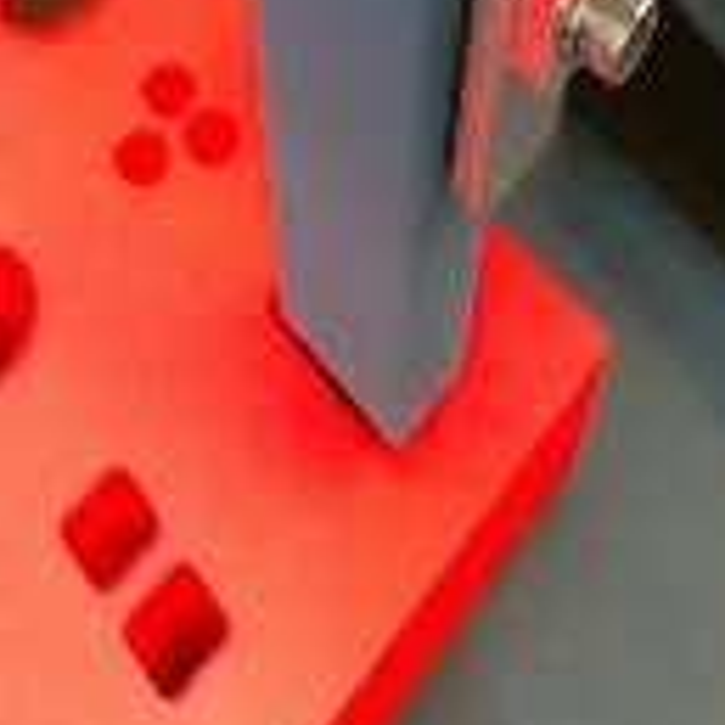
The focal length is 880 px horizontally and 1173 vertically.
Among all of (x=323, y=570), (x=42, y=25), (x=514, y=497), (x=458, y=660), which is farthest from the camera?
(x=42, y=25)

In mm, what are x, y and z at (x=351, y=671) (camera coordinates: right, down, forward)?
(-3, 49, 194)

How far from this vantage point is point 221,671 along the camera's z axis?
0.637ft

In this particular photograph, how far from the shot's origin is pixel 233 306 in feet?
0.748

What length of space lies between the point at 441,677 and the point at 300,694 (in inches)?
2.44

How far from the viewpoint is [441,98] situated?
0.124 metres

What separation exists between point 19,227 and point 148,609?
9.1 cm

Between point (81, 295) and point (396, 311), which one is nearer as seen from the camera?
point (396, 311)

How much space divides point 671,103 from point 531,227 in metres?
0.054

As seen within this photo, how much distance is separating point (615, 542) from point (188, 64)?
0.534 ft

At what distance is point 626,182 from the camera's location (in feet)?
0.993

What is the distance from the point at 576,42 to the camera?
0.107 meters

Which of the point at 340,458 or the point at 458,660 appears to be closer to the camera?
the point at 340,458

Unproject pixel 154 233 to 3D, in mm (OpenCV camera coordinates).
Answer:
(-57, -27, 237)

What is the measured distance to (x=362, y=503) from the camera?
20.8 cm

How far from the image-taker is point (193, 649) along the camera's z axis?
0.762 ft

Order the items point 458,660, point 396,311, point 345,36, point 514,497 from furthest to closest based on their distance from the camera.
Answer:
1. point 458,660
2. point 514,497
3. point 396,311
4. point 345,36

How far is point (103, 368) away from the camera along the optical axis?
222mm

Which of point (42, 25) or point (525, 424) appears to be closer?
point (525, 424)

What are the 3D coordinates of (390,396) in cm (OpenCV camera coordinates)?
(0.6, 0.5, 18.0)

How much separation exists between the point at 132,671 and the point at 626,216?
194 millimetres

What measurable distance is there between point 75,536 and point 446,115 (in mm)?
132

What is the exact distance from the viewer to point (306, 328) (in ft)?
0.643
